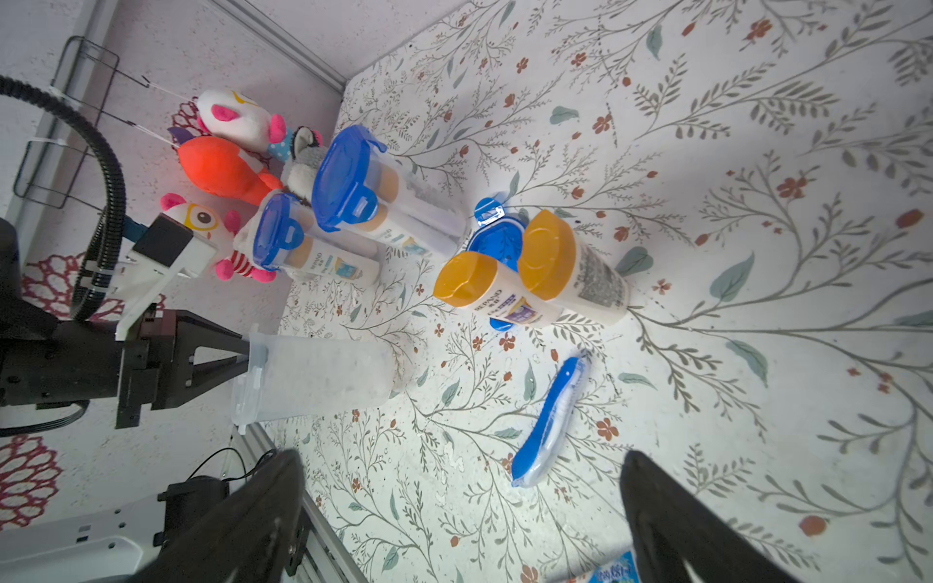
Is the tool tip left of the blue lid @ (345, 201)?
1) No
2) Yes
1
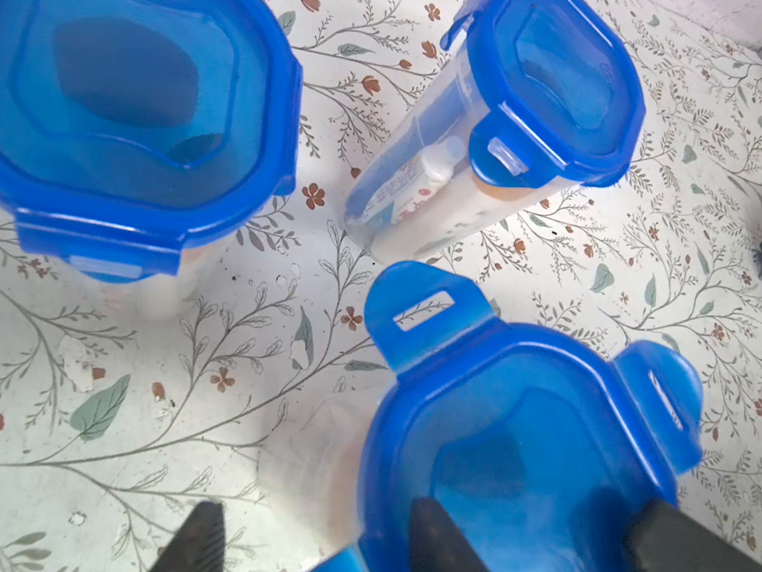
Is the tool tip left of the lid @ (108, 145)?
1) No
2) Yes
1
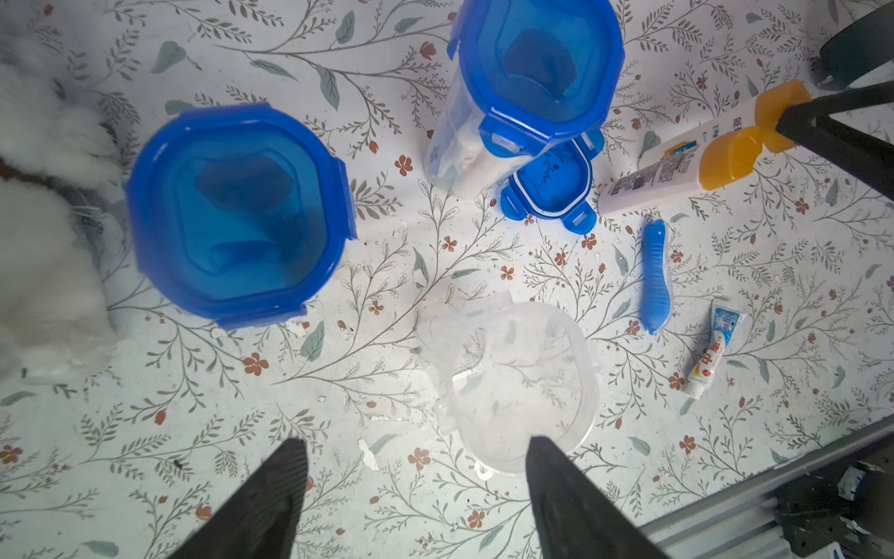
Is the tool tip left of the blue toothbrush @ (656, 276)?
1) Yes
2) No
1
